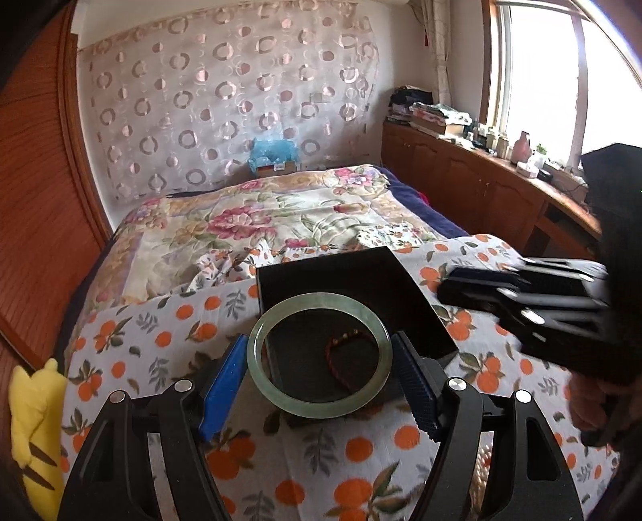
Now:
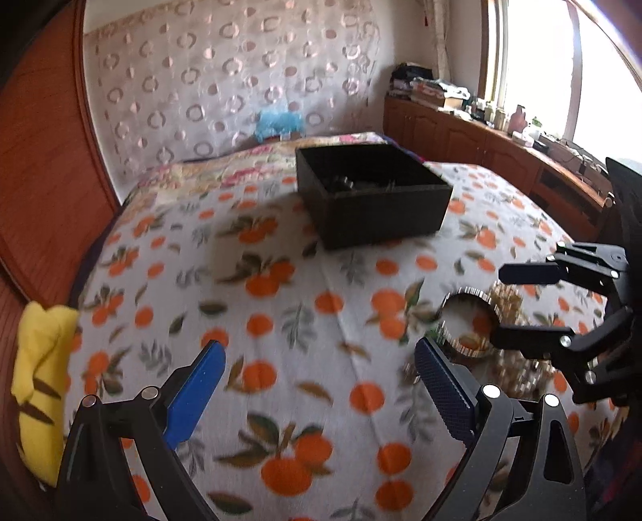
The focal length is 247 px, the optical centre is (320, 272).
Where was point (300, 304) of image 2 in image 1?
[261, 488]
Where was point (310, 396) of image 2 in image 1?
out of view
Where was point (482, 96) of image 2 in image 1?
[484, 121]
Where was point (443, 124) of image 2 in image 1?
[444, 153]
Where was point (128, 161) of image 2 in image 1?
[120, 186]
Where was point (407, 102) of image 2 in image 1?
[407, 128]
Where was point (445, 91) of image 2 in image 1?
[447, 117]
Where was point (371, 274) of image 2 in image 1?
[339, 456]
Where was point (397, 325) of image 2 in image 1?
[357, 513]
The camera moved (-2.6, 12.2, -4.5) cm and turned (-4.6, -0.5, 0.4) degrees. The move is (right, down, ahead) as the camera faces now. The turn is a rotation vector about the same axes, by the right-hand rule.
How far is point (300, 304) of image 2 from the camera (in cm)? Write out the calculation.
Match in image 1: (261, 488)
Lens distortion: too large to triangulate
Depth by eye ≈ 18.0 cm
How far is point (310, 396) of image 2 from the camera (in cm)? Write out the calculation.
Match in image 1: out of view, so can't triangulate
Depth by eye ≈ 13.3 cm
